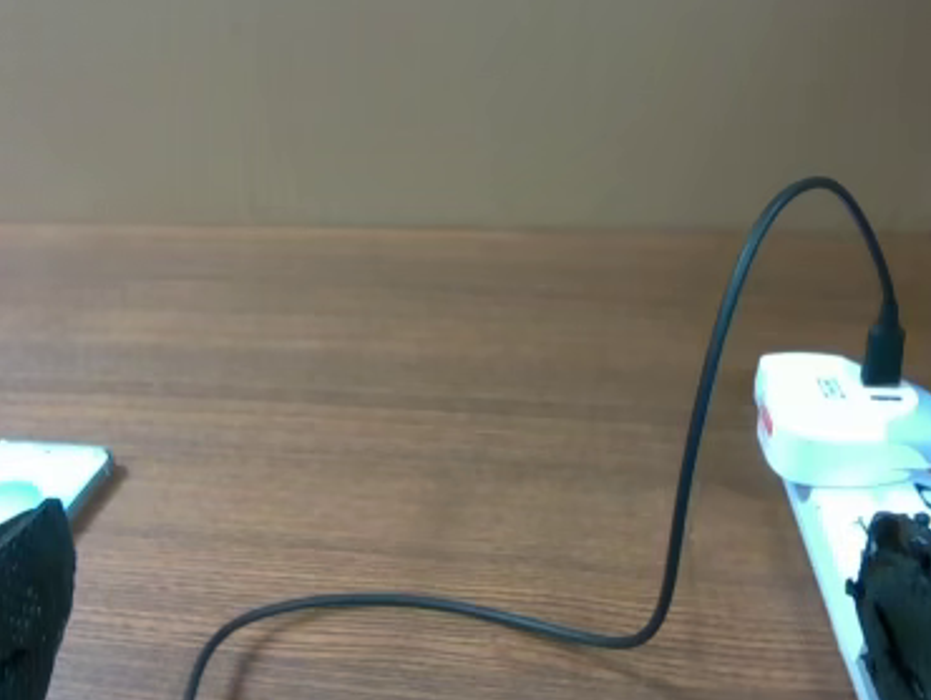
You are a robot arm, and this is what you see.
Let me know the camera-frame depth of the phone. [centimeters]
~37.7 cm
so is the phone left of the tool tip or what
yes
